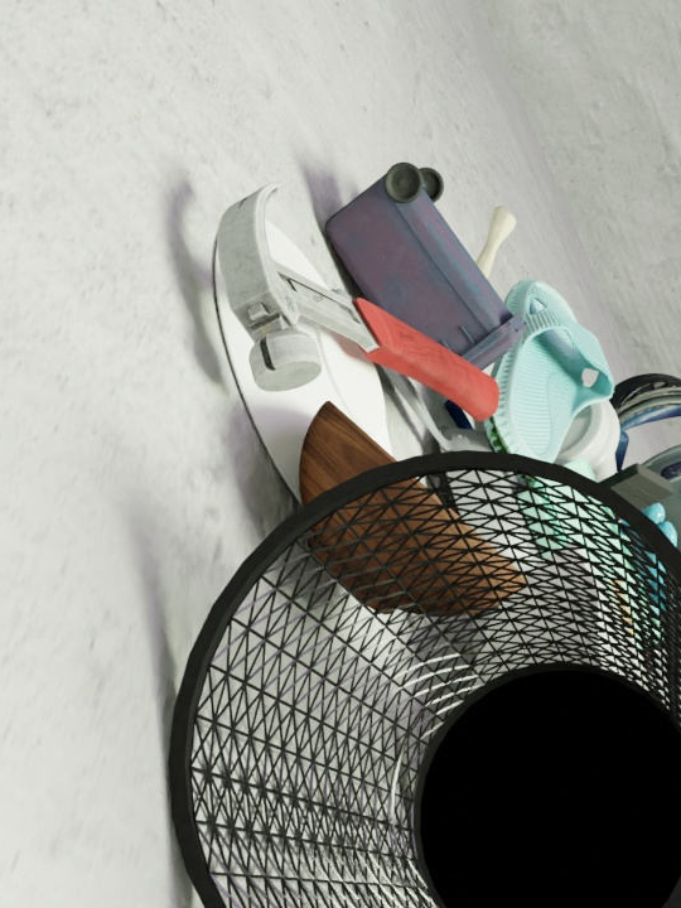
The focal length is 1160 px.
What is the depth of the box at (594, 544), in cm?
101.4
